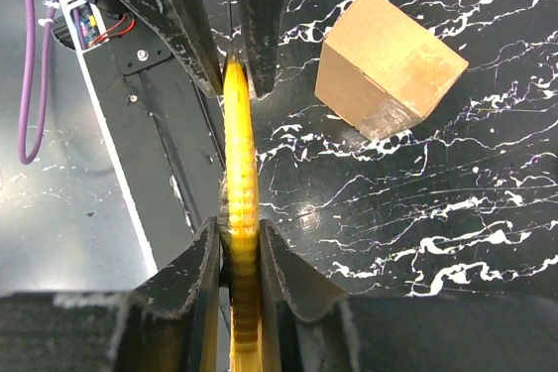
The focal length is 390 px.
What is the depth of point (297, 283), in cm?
8.3
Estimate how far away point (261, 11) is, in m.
0.09
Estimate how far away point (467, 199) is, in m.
0.44
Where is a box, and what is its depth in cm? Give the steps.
Position in the image: (387, 70)
Opposite edges: (330, 31), (431, 111)
Span in the image = sqrt((431 - 330)^2 + (111 - 31)^2) = 129 px
Actual span: about 9.2 cm
Depth = focal length * actual span / span in the image = 390 * 9.2 / 129 = 27.8 cm
